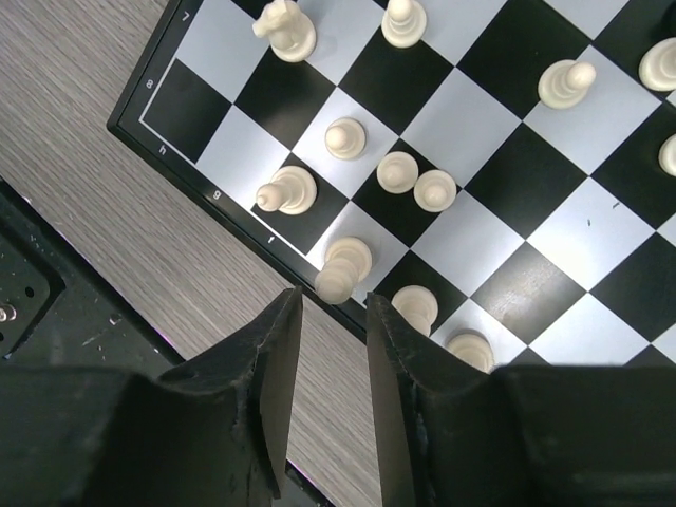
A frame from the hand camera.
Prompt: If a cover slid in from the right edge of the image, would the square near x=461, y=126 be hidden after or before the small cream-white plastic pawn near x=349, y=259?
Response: before

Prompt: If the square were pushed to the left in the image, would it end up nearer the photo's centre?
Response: yes

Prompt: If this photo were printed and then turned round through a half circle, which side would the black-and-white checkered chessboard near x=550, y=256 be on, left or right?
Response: left

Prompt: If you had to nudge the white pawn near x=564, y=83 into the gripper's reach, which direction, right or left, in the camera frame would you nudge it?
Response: left

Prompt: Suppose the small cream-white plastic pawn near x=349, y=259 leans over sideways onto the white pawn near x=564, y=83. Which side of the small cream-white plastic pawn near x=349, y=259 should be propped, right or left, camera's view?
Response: right

